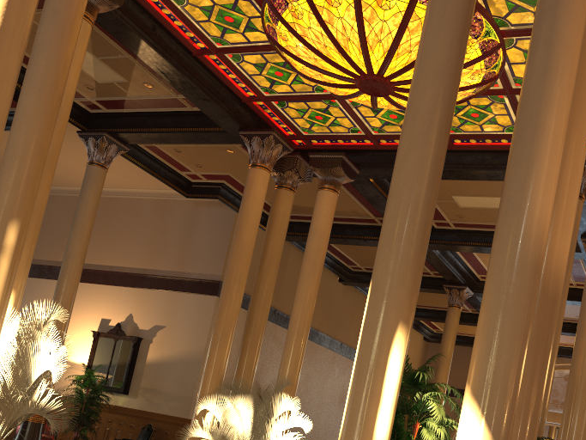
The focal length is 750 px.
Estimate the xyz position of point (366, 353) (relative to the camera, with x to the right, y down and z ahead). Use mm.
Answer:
(501, 888, 4958)

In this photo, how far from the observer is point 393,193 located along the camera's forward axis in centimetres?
533

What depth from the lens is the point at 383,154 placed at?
12611 mm

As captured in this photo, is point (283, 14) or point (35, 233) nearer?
point (35, 233)

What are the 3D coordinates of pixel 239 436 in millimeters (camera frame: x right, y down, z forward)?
(-790, 3239, 11030)

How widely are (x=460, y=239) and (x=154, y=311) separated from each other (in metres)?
6.86

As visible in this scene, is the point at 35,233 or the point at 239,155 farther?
the point at 239,155

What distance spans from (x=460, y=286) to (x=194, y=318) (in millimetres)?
6692

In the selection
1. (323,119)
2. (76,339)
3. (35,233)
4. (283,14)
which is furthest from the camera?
(76,339)

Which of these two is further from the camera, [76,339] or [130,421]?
[76,339]

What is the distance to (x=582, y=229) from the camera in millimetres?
13118

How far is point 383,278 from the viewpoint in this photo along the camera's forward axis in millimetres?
5104

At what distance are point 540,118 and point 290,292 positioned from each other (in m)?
14.2

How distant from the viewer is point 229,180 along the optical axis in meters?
15.9

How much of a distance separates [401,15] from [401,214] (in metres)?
3.86

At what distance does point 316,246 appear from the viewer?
12.2 metres

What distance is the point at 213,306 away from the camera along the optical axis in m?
16.2

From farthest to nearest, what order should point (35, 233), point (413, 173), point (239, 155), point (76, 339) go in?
point (76, 339) > point (239, 155) > point (35, 233) > point (413, 173)

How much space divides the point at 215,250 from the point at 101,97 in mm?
4489

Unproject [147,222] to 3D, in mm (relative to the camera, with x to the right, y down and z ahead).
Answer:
(-3325, 105, 17913)

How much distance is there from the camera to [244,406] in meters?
11.2

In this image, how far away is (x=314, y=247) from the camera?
12190 millimetres

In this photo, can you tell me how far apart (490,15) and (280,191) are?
523 cm
